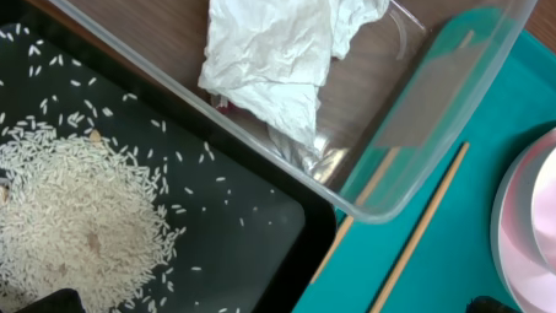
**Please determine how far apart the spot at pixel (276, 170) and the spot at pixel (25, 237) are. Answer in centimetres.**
~17.2 cm

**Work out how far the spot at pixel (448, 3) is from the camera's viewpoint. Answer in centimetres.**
~29.3 cm

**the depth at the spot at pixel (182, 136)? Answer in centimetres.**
~28.0 cm

